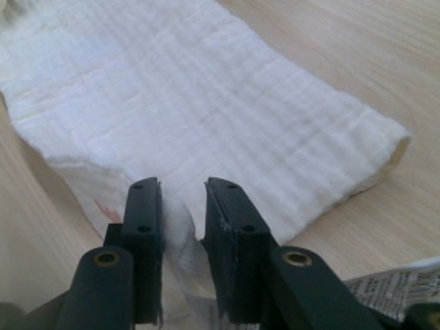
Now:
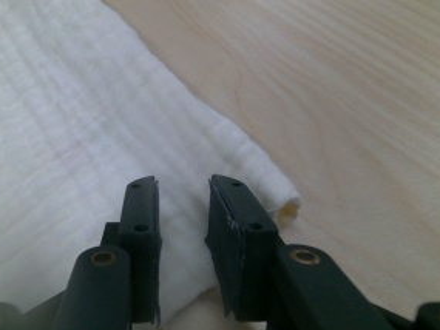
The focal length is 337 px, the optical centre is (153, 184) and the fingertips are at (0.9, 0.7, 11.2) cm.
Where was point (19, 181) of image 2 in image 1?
[175, 140]
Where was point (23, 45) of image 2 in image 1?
[168, 44]
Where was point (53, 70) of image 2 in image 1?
[192, 58]
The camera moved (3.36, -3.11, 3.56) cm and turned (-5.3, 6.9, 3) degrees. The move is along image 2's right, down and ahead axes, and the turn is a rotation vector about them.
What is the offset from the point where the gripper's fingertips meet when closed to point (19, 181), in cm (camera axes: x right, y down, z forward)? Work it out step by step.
Same point in image 1: (175, 140)
Lens distortion: small
With the camera's turn undone = (175, 140) rotated by (5.3, -6.9, -3) degrees = (131, 108)
Disparity in x = 131 - 19 = 112 px
Pixels from centre = 131 - 153 = -22 px
Depth = (focal length * move right - pixels from centre * move ahead) / disparity = (337 * 3.36 - (-22) * 3.56) / 112 = (1132.32 - (-78.32)) / 112 = 1210.64 / 112 = 10.8 cm
Right of the camera = (x - centre x) * depth / focal length = (19 - 153) * 10.8 / 337 = -4.3 cm
Down from the camera = (y - centre y) * depth / focal length = (181 - 184) * 10.8 / 337 = -0.1 cm
Offset = (right, down, depth) - fingertips = (-4.3, -0.1, 10.8) - (0.9, 0.7, 11.2) = (-5.2, -0.8, -0.4) cm
If I closed now, would that point be between the fingertips? no
